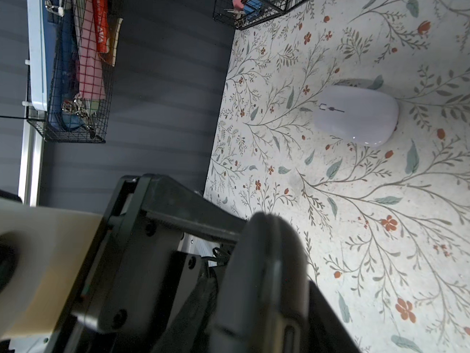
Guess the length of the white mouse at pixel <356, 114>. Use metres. 0.098 metres
